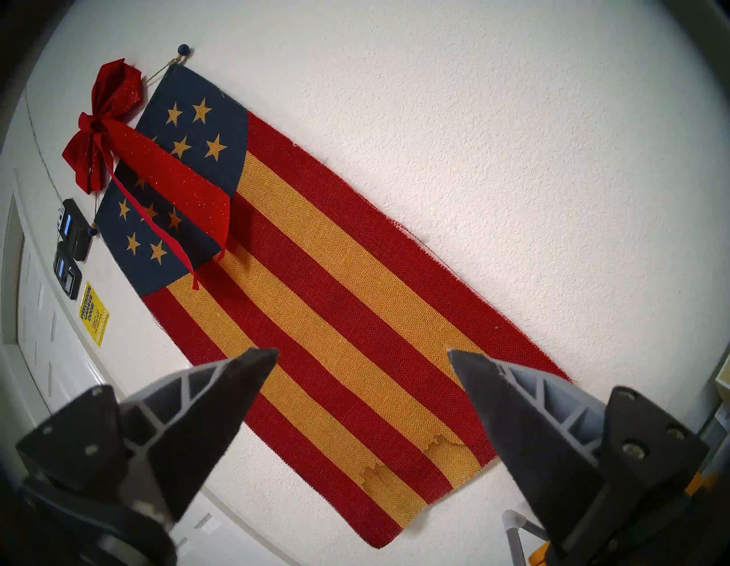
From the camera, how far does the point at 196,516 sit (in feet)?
1.486

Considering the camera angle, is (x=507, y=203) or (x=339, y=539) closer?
(x=507, y=203)

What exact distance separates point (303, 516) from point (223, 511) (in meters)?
0.155

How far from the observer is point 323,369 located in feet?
1.126

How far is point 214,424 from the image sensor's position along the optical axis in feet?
0.246

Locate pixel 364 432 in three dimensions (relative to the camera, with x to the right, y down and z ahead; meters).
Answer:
(0.001, 0.191, 0.340)

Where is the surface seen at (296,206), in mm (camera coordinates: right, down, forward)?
(-80, -90, 330)

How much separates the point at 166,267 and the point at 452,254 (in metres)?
0.409

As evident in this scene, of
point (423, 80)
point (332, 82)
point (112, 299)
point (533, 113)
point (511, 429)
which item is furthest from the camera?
point (112, 299)

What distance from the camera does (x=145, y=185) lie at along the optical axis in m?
0.393

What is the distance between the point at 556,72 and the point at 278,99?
1.095 ft

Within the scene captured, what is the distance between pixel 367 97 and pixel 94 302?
599 millimetres

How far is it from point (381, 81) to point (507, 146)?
0.161m

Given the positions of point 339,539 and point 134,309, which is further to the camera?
point 134,309

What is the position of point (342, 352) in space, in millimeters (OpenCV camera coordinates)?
(-25, 87, 335)

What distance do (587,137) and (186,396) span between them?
1.289ft

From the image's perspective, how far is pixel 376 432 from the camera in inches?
13.27

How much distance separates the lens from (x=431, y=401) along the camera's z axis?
0.320 m

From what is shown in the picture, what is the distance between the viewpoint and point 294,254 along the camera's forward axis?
0.335 m

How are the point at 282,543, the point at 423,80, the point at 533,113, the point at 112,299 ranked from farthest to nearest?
1. the point at 112,299
2. the point at 282,543
3. the point at 423,80
4. the point at 533,113

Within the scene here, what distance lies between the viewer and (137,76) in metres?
0.374

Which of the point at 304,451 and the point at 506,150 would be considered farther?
the point at 304,451

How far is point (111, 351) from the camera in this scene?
44.8 cm
